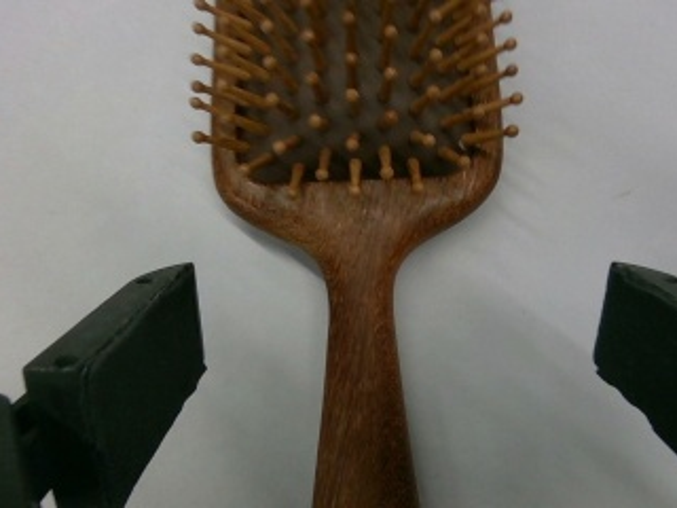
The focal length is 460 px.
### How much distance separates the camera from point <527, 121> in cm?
14.3

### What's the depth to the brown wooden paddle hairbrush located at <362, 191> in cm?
12.4

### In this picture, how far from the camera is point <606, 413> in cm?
12.6

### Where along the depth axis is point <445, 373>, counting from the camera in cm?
13.1

